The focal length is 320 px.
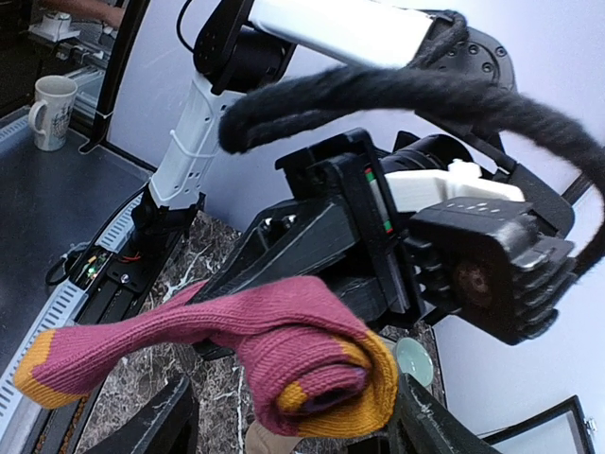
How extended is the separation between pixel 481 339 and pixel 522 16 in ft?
2.390

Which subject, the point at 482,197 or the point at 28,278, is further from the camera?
the point at 28,278

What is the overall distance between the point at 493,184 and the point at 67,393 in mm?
157

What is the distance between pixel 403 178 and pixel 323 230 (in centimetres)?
4.3

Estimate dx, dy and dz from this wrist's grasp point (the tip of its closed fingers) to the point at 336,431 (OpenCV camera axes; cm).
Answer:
(1.3, 1.2, -0.6)

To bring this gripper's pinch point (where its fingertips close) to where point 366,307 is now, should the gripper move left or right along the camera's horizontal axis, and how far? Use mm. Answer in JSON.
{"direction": "right", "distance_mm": 30}

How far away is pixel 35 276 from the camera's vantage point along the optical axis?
14.81 inches

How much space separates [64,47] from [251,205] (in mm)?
879

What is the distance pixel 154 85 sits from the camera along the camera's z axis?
57.6cm

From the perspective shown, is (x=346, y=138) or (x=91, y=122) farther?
(x=91, y=122)

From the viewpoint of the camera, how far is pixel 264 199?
706mm

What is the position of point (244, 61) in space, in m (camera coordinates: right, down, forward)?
(-0.050, -0.167, 0.297)

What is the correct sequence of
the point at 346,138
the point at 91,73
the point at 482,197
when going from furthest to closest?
1. the point at 91,73
2. the point at 346,138
3. the point at 482,197

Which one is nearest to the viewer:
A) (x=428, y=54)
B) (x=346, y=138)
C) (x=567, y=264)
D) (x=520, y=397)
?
(x=567, y=264)

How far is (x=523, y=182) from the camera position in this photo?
0.155m

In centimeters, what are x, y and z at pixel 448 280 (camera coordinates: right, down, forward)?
(4.8, 1.6, 9.1)

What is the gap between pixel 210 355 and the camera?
12.4 centimetres

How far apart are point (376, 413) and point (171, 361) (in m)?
0.422

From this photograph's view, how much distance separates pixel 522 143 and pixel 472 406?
604 millimetres

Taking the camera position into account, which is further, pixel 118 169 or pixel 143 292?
pixel 118 169

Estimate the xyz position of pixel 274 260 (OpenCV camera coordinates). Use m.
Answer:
(-0.007, 0.012, 0.118)

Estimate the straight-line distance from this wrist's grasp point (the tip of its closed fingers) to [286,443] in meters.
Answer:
0.428

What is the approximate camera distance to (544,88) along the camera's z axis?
48.1 centimetres

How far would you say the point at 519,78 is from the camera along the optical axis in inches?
18.95

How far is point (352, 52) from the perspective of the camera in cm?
20.6

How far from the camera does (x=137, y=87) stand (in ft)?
1.894

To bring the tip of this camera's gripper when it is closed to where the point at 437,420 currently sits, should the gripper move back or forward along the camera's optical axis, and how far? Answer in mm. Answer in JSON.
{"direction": "back", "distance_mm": 29}
